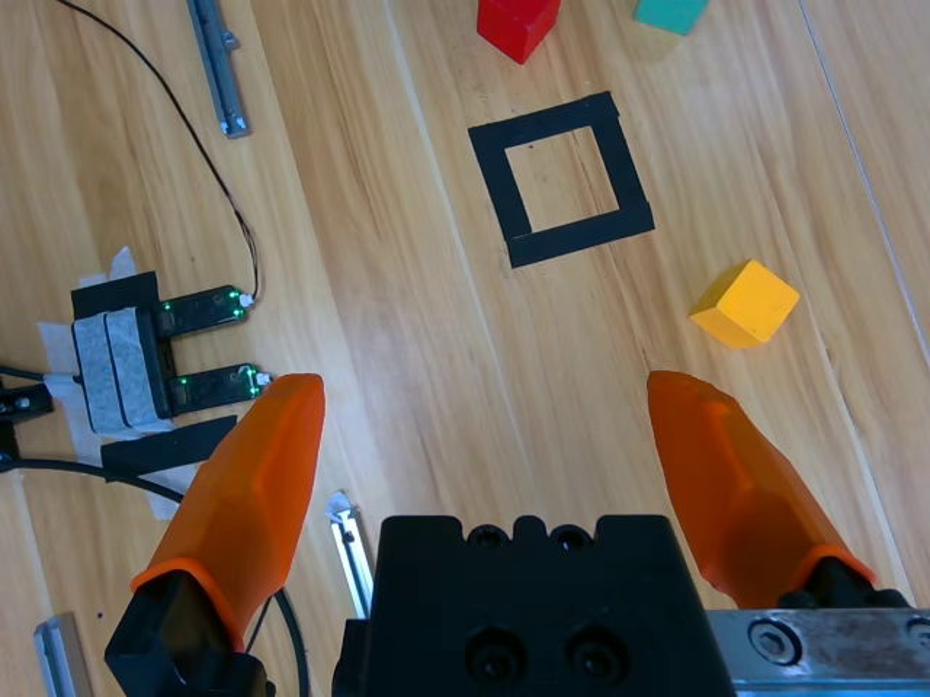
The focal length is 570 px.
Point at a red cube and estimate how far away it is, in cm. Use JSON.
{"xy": [516, 25], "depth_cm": 35.8}
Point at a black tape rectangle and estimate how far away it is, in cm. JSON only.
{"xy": [561, 176], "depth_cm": 38.8}
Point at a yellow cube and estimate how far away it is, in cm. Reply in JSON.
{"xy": [744, 304], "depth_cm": 34.3}
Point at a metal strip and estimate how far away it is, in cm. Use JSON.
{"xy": [217, 66], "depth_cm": 37.2}
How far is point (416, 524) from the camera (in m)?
0.082
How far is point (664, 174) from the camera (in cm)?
39.0
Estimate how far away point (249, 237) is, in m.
0.378
